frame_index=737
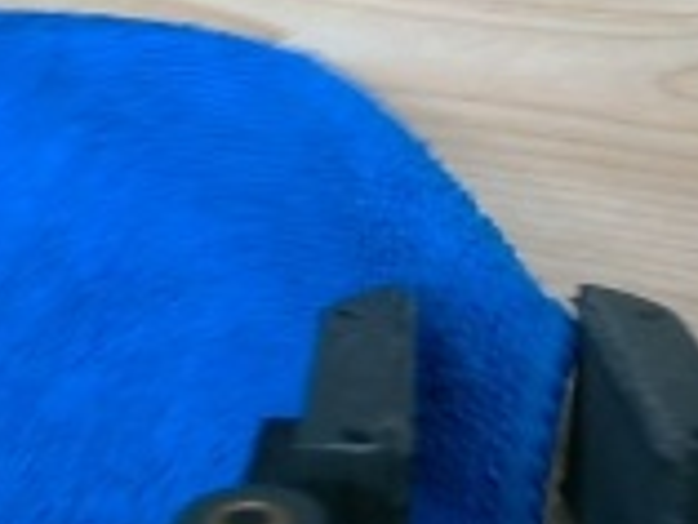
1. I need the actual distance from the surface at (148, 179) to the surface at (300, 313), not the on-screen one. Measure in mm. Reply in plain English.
Just about 41 mm.
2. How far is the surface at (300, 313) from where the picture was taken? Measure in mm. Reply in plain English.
It's about 117 mm away.
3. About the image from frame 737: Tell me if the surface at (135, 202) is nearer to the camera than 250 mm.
Yes.
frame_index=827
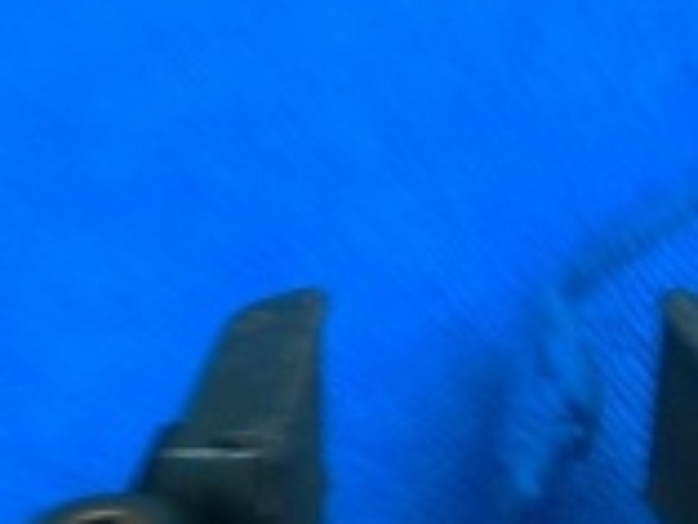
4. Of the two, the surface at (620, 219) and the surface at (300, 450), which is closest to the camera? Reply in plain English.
The surface at (300, 450) is nearer the lens.
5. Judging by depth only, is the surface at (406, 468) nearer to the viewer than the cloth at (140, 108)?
Yes.
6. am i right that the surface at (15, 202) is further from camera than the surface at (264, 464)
Yes.
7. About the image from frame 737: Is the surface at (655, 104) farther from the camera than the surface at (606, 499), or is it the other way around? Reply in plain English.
It's the surface at (655, 104).
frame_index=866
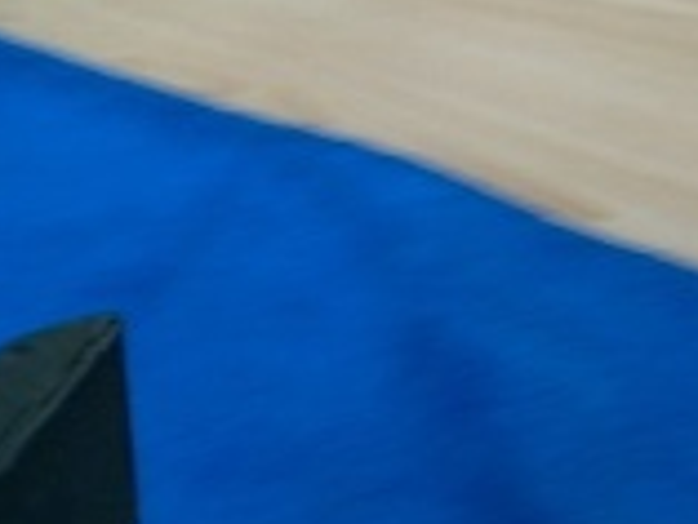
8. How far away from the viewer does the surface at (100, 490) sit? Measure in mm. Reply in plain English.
Depth: 89 mm.
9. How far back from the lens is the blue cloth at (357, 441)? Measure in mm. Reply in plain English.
Its depth is about 180 mm.
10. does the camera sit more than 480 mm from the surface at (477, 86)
No.
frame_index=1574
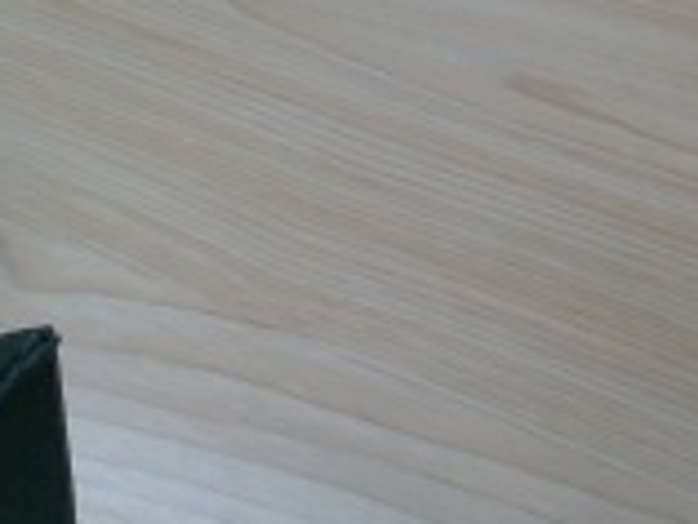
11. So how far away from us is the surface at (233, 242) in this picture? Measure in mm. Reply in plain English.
Around 221 mm.
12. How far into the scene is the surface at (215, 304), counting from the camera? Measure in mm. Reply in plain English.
Roughly 210 mm.
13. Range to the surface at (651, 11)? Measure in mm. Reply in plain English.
The camera is 258 mm from the surface at (651, 11).
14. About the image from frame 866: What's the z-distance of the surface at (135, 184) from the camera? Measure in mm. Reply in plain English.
Looks like 227 mm.
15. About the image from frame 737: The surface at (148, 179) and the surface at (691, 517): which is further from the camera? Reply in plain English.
I think the surface at (148, 179).
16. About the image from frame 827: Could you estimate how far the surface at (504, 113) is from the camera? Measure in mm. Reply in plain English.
About 154 mm.
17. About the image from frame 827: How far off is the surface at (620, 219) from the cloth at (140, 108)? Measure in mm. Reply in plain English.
They're about 77 mm apart.
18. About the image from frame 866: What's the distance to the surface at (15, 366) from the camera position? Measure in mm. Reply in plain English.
It's about 87 mm away.
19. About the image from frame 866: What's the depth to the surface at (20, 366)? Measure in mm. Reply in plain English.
Approximately 87 mm.
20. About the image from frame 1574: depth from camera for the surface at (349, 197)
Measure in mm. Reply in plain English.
About 226 mm.
